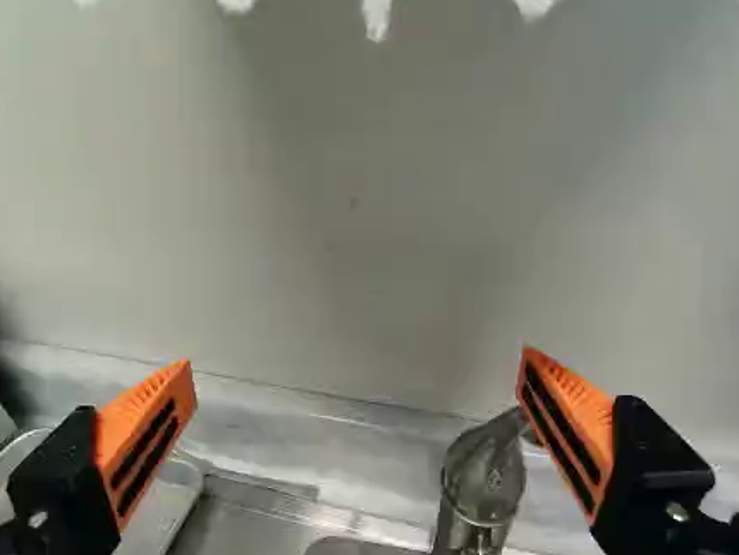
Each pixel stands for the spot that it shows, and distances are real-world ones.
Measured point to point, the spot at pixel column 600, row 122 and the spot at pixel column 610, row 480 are 19.4 cm apart.
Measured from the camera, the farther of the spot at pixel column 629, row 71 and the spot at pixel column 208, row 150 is the spot at pixel column 208, row 150.
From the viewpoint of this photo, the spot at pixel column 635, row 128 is 23.2 cm away.
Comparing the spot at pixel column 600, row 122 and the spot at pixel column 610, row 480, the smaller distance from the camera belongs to the spot at pixel column 610, row 480.
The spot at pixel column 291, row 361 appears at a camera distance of 38.9 cm.
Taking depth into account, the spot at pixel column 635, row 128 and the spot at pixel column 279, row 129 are 21.1 cm apart.
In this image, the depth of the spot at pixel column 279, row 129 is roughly 27.1 cm.
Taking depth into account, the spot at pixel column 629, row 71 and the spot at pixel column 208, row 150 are 26.2 cm apart.
